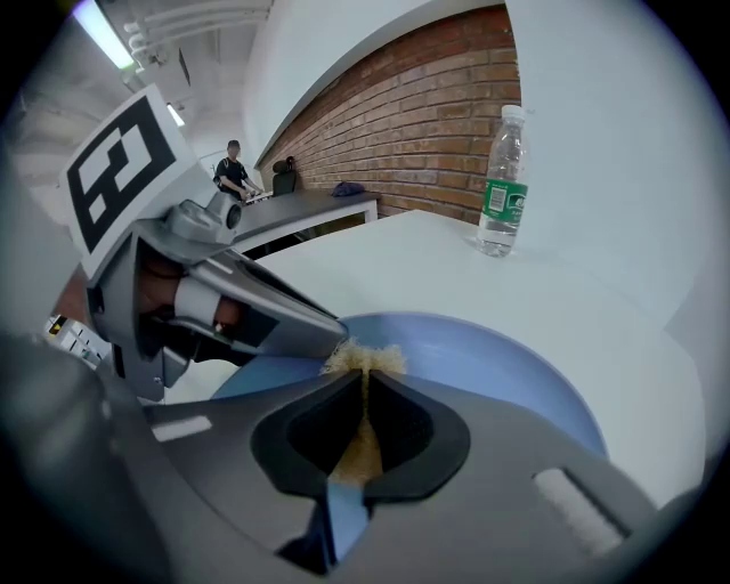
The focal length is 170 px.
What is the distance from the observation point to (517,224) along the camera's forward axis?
0.199 meters

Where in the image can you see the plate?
(519, 368)

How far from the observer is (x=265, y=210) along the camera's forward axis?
35.72 inches

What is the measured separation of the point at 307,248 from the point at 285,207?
28.63 inches

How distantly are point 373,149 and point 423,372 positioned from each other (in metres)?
0.942

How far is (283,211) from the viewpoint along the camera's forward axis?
76.5 cm

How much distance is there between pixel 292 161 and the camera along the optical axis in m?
1.588

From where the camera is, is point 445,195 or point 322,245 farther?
point 445,195

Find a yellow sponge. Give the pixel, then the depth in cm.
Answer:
(366,361), 11.7 cm

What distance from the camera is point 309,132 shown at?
3.571 feet

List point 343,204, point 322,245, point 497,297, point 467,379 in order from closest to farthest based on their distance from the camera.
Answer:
point 467,379, point 497,297, point 322,245, point 343,204

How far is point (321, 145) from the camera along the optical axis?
104.5 centimetres

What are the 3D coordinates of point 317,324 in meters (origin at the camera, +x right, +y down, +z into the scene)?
(-0.027, 0.023, 0.096)

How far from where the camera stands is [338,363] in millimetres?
118

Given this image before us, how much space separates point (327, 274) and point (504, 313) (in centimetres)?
22.8

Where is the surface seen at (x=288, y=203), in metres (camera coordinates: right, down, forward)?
(-0.466, -0.497, 0.950)

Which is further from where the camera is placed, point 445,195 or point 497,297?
point 445,195

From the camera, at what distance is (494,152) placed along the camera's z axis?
169 mm

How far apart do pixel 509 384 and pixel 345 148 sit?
3.944 feet
